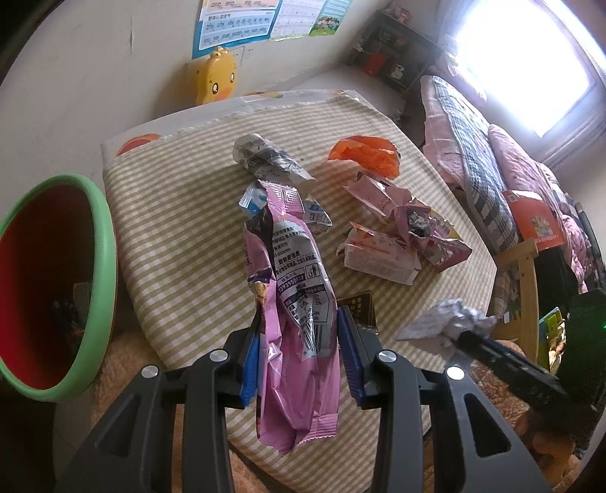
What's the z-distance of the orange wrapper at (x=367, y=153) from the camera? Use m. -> The camera is 0.260 m from the orange wrapper at (x=367, y=153).
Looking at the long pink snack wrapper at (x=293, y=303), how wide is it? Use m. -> Somewhere near 0.035 m.
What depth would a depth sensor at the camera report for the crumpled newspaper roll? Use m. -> Roughly 0.220 m.
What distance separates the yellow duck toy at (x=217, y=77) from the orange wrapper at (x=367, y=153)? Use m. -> It comes to 0.530 m.
